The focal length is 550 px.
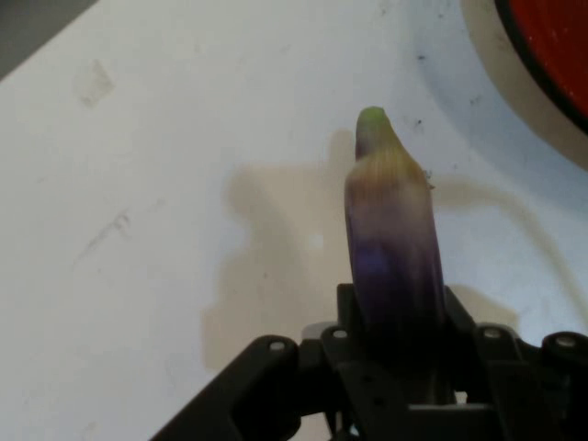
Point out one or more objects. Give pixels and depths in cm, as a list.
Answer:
- eggplant [393,248]: 14.9 cm

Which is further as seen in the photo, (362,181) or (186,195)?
(186,195)

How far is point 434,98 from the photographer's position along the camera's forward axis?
0.264m

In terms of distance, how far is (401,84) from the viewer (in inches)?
10.50

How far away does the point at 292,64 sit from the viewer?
0.277 m

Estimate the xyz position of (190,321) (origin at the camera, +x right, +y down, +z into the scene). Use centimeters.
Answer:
(-5.0, 4.9, 26.9)

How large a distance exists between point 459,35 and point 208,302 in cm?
17.5

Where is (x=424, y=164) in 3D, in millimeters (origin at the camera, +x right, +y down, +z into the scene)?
(60, -26, 260)

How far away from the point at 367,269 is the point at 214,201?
0.139m

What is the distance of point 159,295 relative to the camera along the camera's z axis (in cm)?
27.4

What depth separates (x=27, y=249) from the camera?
289mm

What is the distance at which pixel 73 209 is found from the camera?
0.943 ft

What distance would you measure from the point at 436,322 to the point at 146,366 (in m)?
0.168

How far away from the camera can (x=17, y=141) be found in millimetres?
298

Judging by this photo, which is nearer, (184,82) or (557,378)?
(557,378)

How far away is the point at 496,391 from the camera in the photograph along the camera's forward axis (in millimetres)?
102

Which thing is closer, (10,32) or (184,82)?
(184,82)

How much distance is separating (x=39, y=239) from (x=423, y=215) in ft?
0.705
